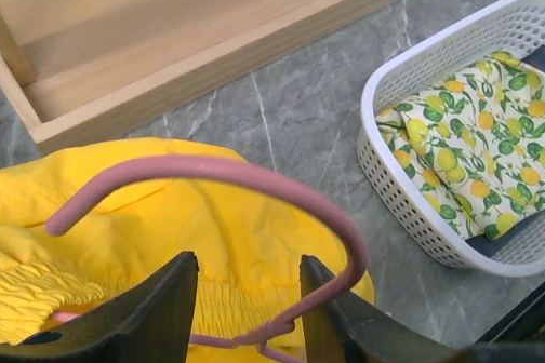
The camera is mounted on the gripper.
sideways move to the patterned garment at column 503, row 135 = Right: 0.271 m.
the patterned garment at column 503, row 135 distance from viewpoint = 0.476 m.
